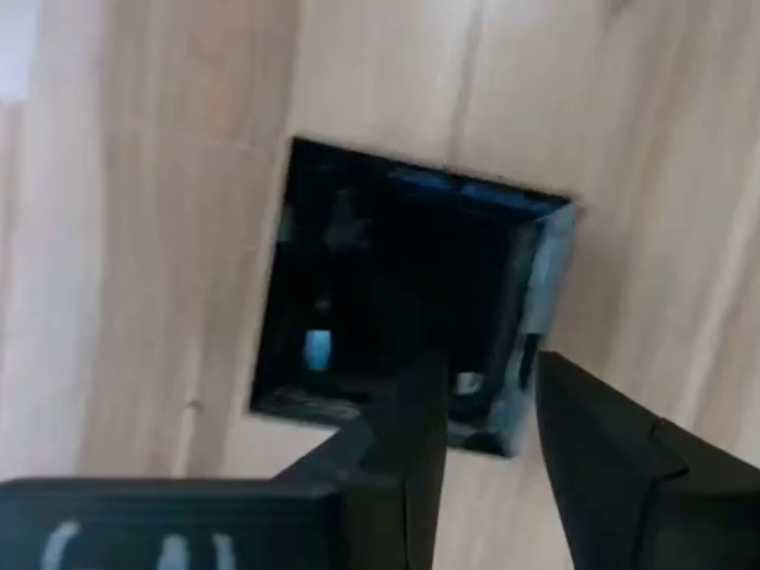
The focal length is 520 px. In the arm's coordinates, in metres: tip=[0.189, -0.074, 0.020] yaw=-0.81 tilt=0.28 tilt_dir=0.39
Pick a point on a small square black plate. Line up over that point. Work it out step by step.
Small square black plate: at (401, 301)
Going straight down, the gripper lands at: (485, 360)
Offset right in the image ≈ -0.021 m
Offset up in the image ≈ 0.014 m
Image right, in the arm's axes = (cos(yaw), sin(yaw)) = (cos(-0.81), sin(-0.81)) = (0.689, -0.724)
Image up, in the arm's axes = (-sin(yaw), cos(yaw)) = (0.724, 0.689)
Move = offset right × image right + offset up × image up = -0.021 × (0.689, -0.724) + 0.014 × (0.724, 0.689) = (-0.004, 0.025) m
Goal = tip + move = (0.189, -0.074) + (-0.004, 0.025) = (0.185, -0.049) m
Distance to move = √((-0.004)² + 0.025²) = 0.025 m
Lined up before the move (within 0.02 m)? 0.025 ≥ 0.02, so no
